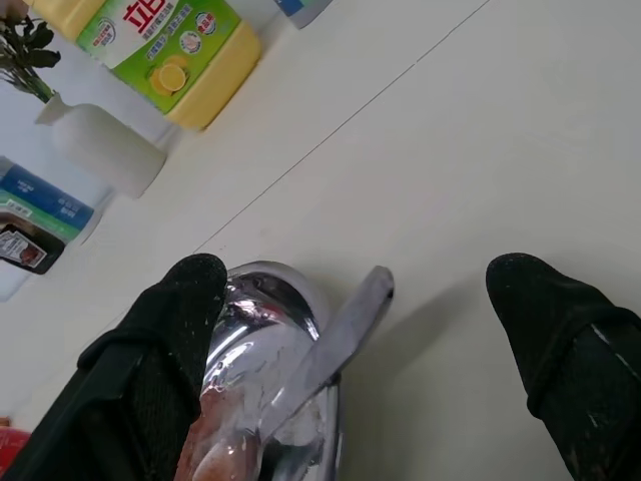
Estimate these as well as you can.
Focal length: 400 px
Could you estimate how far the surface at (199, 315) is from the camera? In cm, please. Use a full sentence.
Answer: The depth of the surface at (199, 315) is 8.3 cm.
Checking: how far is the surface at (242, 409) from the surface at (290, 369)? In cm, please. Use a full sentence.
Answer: The distance separating the surface at (242, 409) and the surface at (290, 369) is roughly 3.2 cm.
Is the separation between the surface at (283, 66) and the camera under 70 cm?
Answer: yes
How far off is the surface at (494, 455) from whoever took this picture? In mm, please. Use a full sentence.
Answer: The camera is separated from the surface at (494, 455) by 91 mm.
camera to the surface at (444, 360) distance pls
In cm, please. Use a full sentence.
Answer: The distance from the camera to the surface at (444, 360) is 11.4 cm.
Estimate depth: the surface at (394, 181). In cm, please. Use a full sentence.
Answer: Relative to the camera, the surface at (394, 181) sits at a depth of 18.1 cm.
